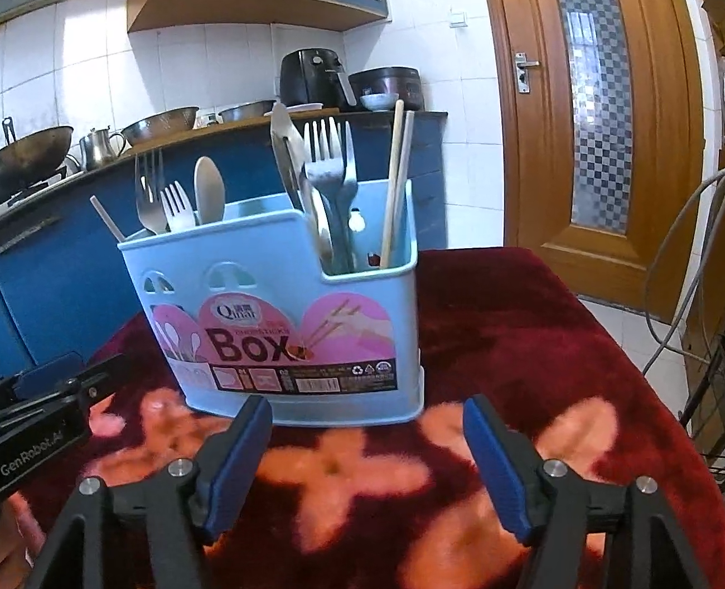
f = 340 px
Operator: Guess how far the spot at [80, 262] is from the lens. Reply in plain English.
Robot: The spot at [80, 262] lies at roughly 48.5 cm from the camera.
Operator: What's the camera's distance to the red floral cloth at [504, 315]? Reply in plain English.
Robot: Along the camera's viewing axis, the red floral cloth at [504, 315] is 29.6 cm out.
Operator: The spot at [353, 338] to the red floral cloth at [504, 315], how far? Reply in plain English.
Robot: From the spot at [353, 338] to the red floral cloth at [504, 315] it is 17.4 cm.
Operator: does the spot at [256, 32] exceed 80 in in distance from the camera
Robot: no
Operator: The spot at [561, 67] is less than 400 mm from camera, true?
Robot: no
